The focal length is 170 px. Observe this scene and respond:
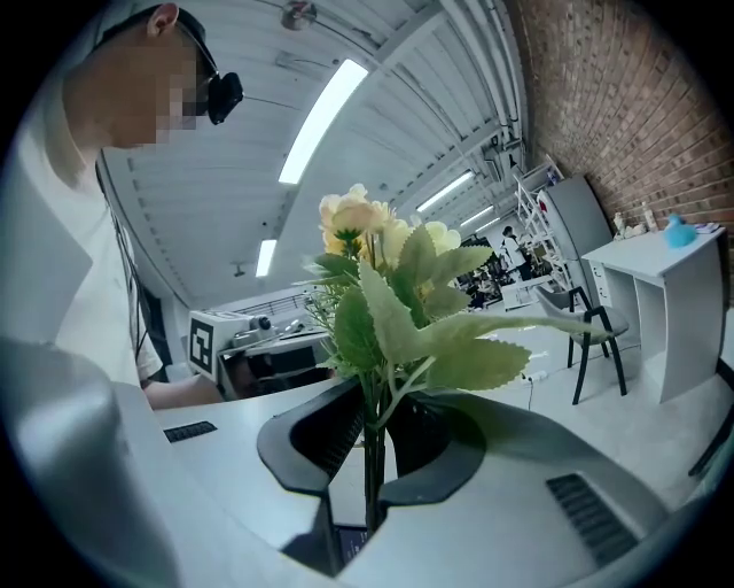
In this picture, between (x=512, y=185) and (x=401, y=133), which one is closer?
(x=401, y=133)

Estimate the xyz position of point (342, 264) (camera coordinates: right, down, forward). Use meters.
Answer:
(-0.021, -0.018, 0.110)

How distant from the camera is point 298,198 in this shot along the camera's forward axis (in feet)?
6.793

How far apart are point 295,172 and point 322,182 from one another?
29.33 inches

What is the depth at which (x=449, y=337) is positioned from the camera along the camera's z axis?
0.080 metres

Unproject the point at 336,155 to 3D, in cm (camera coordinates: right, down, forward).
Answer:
(-44.3, -161.6, 169.9)

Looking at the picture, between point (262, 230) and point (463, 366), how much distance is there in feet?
9.857

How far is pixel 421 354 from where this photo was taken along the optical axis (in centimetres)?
8.1

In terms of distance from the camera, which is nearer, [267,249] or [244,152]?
[244,152]

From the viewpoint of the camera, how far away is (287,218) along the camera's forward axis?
2.182 meters

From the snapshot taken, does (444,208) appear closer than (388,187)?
No

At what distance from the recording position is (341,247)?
0.112 m

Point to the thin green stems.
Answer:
[372, 458]

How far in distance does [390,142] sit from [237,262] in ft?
10.043

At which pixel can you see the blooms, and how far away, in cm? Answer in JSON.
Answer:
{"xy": [369, 234], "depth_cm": 10.8}

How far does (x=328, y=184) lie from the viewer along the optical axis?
2103 millimetres

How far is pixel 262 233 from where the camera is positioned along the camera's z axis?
2.367m

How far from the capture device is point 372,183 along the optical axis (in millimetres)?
2440
